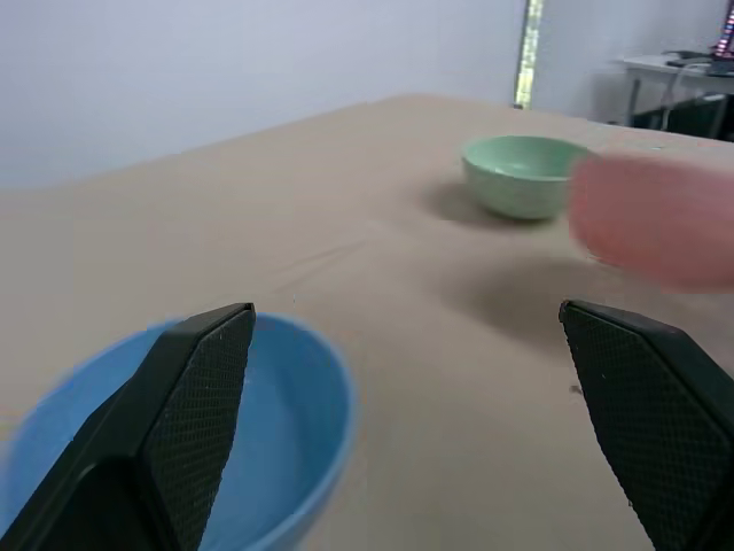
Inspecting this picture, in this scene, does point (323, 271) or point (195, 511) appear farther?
point (323, 271)

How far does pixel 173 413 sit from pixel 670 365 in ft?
0.242

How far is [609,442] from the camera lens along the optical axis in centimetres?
8.4

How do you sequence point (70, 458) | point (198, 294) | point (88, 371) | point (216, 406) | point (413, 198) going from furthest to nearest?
point (413, 198) → point (198, 294) → point (88, 371) → point (216, 406) → point (70, 458)

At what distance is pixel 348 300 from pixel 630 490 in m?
0.253

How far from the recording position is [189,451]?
0.068m

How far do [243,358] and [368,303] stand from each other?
0.740ft

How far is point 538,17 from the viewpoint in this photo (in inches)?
48.01

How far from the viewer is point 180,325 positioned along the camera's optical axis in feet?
0.267

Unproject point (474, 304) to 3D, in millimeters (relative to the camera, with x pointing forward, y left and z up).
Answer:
(313, -74, -19)

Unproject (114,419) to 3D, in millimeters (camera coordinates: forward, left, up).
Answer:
(60, 34, -19)

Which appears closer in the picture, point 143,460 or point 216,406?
point 143,460

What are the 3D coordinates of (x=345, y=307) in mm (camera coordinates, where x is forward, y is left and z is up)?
(316, 15, -21)

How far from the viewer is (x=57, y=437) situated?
0.187 meters

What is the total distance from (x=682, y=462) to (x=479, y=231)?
34.9cm

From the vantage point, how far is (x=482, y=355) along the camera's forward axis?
26.9cm

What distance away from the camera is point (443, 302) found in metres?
0.316

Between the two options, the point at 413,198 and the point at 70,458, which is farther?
the point at 413,198

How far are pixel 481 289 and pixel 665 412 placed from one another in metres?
0.262

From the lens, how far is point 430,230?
0.407 metres

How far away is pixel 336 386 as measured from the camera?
0.207 m

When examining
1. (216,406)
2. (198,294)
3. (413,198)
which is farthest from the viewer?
(413,198)
